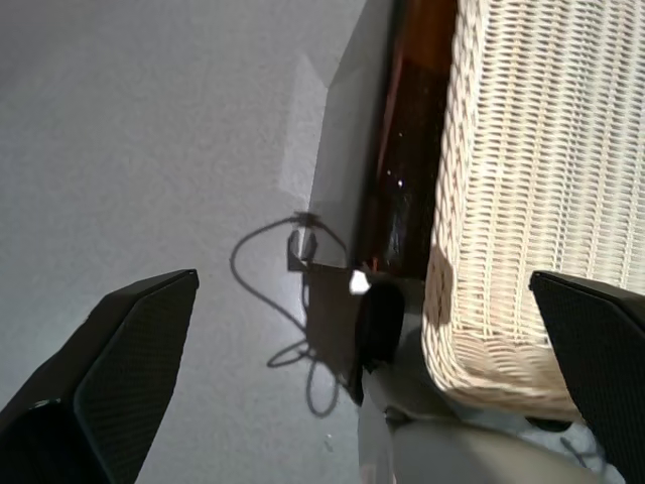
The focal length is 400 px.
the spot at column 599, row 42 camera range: 0.25 m
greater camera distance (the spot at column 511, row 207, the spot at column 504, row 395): The spot at column 511, row 207
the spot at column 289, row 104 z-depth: 0.59 m
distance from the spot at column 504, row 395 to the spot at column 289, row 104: 0.50 m
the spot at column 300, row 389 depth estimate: 0.60 m
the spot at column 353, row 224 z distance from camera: 0.31 m
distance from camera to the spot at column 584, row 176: 0.25 m
